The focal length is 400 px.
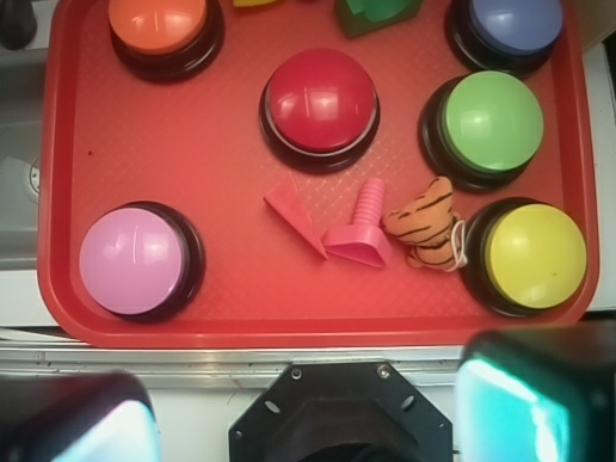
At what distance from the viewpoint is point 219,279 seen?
0.932 feet

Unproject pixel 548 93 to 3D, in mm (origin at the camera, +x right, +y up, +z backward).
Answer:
(191, 110, -308)

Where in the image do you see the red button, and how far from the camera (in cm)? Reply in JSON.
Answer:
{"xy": [320, 102], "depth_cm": 26.1}

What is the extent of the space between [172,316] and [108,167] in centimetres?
12.1

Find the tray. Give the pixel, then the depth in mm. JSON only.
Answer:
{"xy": [67, 177], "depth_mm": 285}

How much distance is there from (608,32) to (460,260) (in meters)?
0.22

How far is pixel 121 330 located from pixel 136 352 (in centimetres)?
2.0

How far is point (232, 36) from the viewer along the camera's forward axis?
0.30 metres

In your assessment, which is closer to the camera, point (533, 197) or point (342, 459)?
point (342, 459)

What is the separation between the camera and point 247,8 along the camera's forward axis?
0.998 ft

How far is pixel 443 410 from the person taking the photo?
10.69 inches

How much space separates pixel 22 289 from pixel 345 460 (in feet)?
0.85

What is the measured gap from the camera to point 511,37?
0.28 meters

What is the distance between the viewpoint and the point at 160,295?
9.81 inches

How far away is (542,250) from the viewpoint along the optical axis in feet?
0.85

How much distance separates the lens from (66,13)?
290 millimetres

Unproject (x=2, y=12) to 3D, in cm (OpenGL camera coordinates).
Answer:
(-22.9, 16.6, -27.5)

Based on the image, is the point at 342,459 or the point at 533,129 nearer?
the point at 342,459

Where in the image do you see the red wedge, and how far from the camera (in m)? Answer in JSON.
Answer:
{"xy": [297, 216], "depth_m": 0.260}
